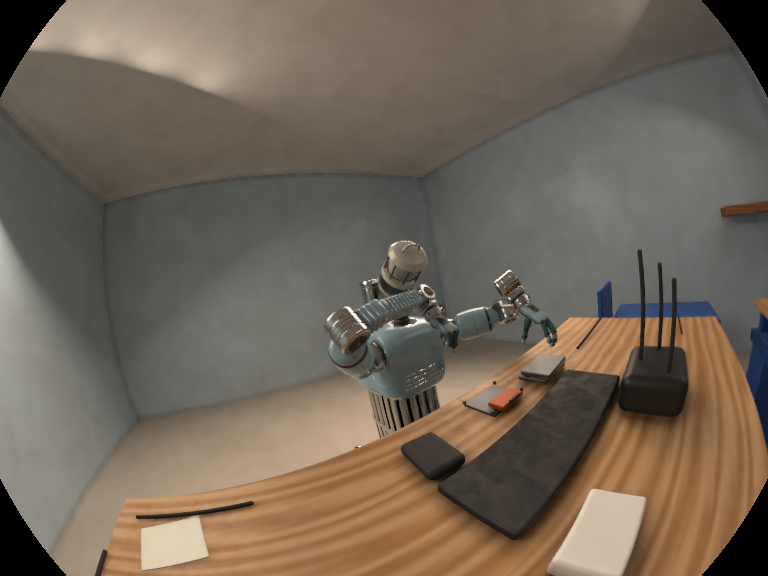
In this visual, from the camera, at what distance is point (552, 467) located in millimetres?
299

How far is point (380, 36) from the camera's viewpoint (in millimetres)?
1097

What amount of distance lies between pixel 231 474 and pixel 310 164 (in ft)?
10.749

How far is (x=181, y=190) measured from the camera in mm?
2286

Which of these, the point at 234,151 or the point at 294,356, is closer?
the point at 234,151

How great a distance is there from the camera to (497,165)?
9.165ft

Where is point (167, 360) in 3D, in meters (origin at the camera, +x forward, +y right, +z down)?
(2.154, -2.490, 0.834)

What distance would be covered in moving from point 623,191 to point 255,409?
4.306m

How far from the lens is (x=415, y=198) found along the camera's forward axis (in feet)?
13.036

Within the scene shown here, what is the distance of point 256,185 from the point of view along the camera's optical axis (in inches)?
109.28

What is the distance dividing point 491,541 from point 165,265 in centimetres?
337.2

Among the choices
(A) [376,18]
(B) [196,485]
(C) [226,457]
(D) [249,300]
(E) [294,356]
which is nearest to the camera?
(A) [376,18]

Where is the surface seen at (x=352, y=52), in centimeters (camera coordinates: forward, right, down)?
(121.9, -21.2, -158.6)

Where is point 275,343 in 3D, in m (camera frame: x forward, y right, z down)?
(2.843, -1.291, 0.661)

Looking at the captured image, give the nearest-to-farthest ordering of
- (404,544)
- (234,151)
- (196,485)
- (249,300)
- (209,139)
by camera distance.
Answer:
(404,544) → (196,485) → (209,139) → (234,151) → (249,300)

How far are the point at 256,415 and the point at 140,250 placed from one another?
7.589ft

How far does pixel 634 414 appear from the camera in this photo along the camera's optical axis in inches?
12.98

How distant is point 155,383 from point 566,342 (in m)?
3.728

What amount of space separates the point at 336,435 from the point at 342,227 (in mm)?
2517

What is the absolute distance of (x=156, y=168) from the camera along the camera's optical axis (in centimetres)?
172.6

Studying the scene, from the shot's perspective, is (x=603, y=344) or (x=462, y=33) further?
(x=462, y=33)

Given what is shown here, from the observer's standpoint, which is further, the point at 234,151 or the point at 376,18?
the point at 234,151

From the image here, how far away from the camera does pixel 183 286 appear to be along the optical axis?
2.319 metres
